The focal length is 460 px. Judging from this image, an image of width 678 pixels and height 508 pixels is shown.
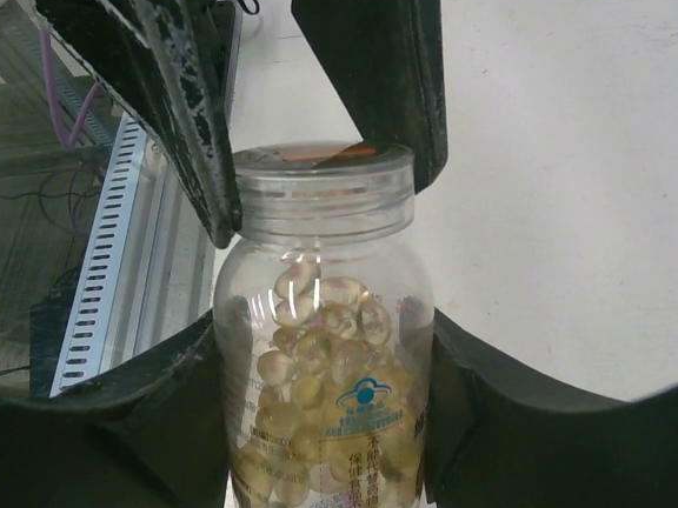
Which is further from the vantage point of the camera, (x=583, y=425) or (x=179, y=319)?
(x=179, y=319)

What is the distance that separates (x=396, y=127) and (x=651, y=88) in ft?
1.592

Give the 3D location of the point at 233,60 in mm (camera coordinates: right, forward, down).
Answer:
(-122, 524, -224)

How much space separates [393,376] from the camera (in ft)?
0.304

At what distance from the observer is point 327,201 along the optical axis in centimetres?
8.5

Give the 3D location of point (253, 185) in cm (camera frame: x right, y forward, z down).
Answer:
(-1.6, 8.5, -1.3)

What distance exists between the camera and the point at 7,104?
856 mm

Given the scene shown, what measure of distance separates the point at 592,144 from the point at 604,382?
0.224m

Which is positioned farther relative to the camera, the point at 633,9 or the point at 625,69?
the point at 633,9

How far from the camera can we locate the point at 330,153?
0.297 ft

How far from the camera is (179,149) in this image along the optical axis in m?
0.088

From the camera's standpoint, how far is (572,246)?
1.255ft

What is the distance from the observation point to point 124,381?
0.079 m

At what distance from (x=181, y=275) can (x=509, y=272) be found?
280 millimetres

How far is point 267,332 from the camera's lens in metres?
0.089

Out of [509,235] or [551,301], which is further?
[509,235]

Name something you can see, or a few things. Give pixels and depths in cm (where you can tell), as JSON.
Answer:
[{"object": "freed cap could let pills", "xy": [306, 354], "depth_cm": 8.8}, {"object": "clear bottle", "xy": [327, 470]}]
